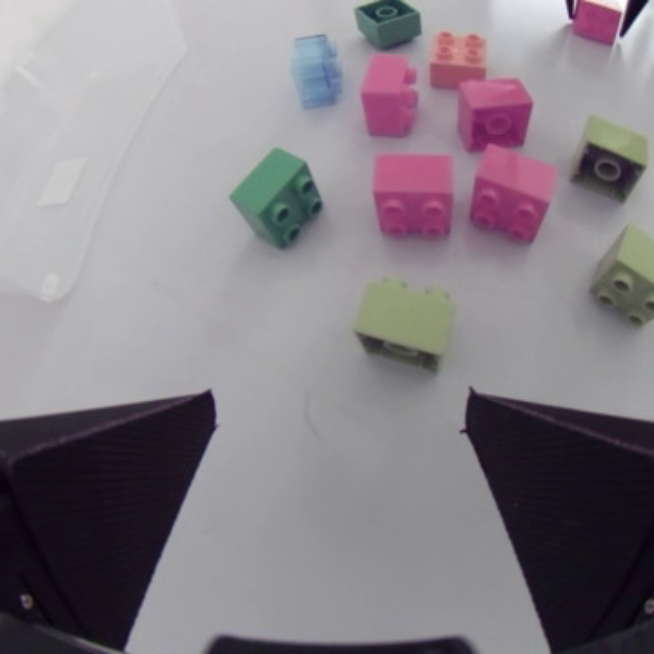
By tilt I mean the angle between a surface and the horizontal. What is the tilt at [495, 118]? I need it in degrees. 87°.
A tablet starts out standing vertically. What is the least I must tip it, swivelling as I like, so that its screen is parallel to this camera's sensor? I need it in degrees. 69°.
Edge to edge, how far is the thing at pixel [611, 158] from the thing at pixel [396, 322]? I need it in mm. 97 millimetres.
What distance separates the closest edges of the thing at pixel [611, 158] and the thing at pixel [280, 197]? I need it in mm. 120 millimetres.
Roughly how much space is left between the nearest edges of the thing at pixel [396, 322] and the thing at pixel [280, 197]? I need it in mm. 50 millimetres.
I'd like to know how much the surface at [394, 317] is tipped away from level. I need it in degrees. 2°.
